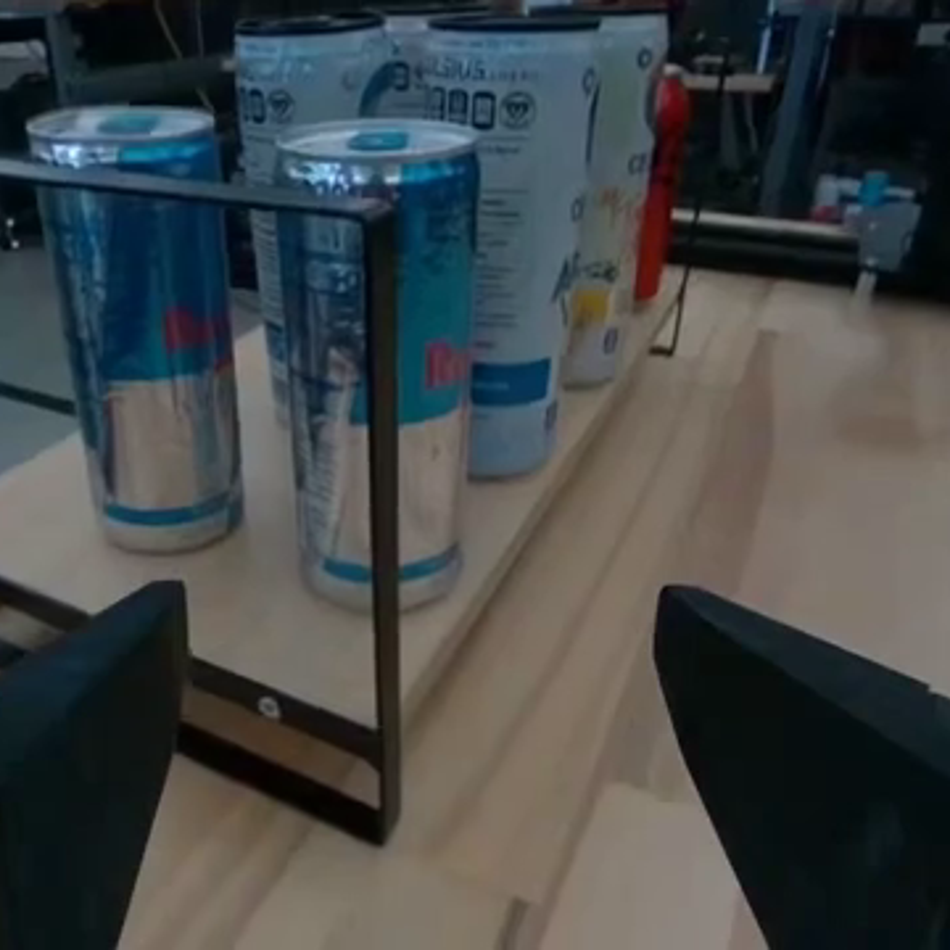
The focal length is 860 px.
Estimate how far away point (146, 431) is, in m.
0.26
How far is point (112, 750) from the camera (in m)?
0.08
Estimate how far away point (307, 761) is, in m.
0.26
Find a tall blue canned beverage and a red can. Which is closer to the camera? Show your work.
Tall blue canned beverage: at (135, 246), depth ≈ 23.4 cm
Red can: at (674, 170), depth ≈ 44.5 cm
Compare the depths: 23.4 < 44.5
Closer: tall blue canned beverage
